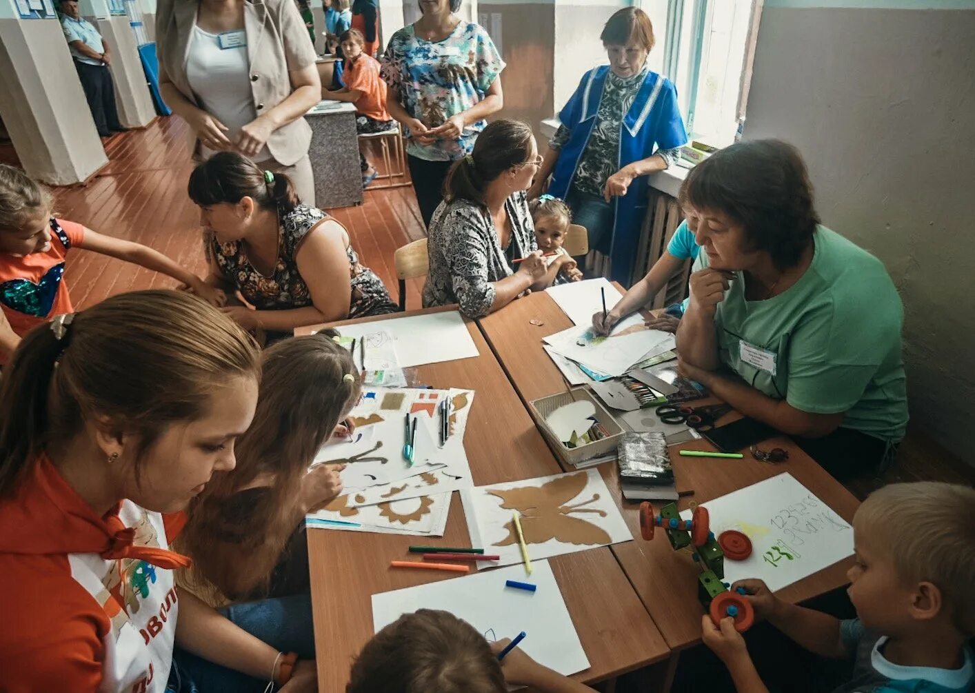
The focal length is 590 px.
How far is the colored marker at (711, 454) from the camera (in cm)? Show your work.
Edge pixels: (679, 453), (743, 456)
True size across the view ≈ 14.5 cm
Apparent size = √((743 - 679)² + (456 - 453)²) = 64 px
Distance = focal length · true size / apparent size = 590 · 14.5 / 64 = 133.7 cm
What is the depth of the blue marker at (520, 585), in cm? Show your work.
Edge pixels: (505, 582), (536, 588)
True size across the view ≈ 5.7 cm
Apparent size = √((536 - 505)² + (588 - 582)²) = 32 px
Distance = focal length · true size / apparent size = 590 · 5.7 / 32 = 105.1 cm
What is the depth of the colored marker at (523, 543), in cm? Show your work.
Edge pixels: (514, 512), (530, 575)
True size across the view ≈ 12.1 cm
Apparent size = √((530 - 514)² + (575 - 512)²) = 65 px
Distance = focal length · true size / apparent size = 590 · 12.1 / 65 = 109.8 cm
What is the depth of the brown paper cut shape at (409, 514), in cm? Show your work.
Edge pixels: (379, 512), (433, 503)
True size across the view ≈ 11.3 cm
Apparent size = √((433 - 379)² + (512 - 503)²) = 55 px
Distance = focal length · true size / apparent size = 590 · 11.3 / 55 = 121.2 cm
